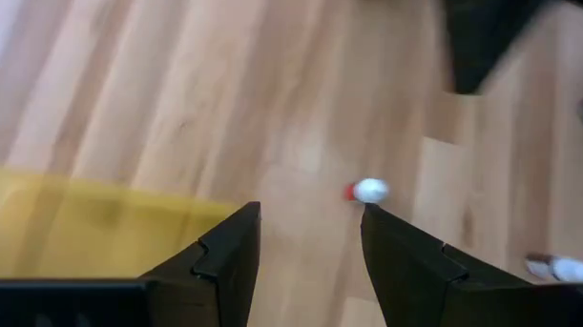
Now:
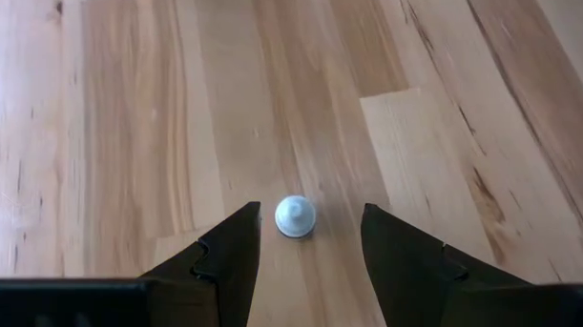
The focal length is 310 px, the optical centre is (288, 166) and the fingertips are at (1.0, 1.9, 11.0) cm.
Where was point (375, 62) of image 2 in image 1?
[443, 117]
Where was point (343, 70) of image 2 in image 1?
[422, 114]
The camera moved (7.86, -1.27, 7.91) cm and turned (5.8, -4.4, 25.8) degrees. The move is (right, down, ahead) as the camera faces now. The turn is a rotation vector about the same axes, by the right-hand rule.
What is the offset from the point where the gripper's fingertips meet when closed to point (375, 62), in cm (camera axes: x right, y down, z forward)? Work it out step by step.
Match in image 1: (443, 117)
Lens distortion: small
With the camera's turn undone = (443, 117) rotated by (-5.8, 4.4, -25.8) degrees = (438, 78)
Disparity in x = 438 − 375 = 63 px
Pixels from centre = 438 − 288 = 150 px
Depth = (focal length × move right − pixels from centre × move ahead) / disparity = (310 × 7.86 − 150 × 7.91) / 63 = (2436.6 − 1186.5) / 63 = 1250.1 / 63 = 19.8 cm
Right of the camera = (x − centre x) × depth / focal length = (375 − 288) × 19.8 / 310 = 5.6 cm
Down from the camera = (y − centre y) × depth / focal length = (62 − 166) × 19.8 / 310 = -6.6 cm
From the fingertips = (right, down, depth) − fingertips = (5.6, -6.6, 19.8) − (1.0, 1.9, 11.0) = (4.6, -8.5, 8.8) cm
If I closed now, would that point be between the fingertips? no
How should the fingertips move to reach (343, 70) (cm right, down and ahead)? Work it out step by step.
Match in image 1: (422, 114)
Lens distortion: small
With the camera's turn undone = (422, 114) rotated by (-5.8, 4.4, -25.8) degrees = (417, 85)
Disparity in x = 417 − 343 = 74 px
Pixels from centre = 417 − 288 = 129 px
Depth = (focal length × move right − pixels from centre × move ahead) / disparity = (310 × 7.86 − 129 × 7.91) / 74 = (2436.6 − 1020.39) / 74 = 1416.21 / 74 = 19.1 cm
Right of the camera = (x − centre x) × depth / focal length = (343 − 288) × 19.1 / 310 = 3.4 cm
Down from the camera = (y − centre y) × depth / focal length = (70 − 166) × 19.1 / 310 = -5.9 cm
From the fingertips = (right, down, depth) − fingertips = (3.4, -5.9, 19.1) − (1.0, 1.9, 11.0) = (2.4, -7.8, 8.1) cm
If I closed now, would that point be between the fingertips? no
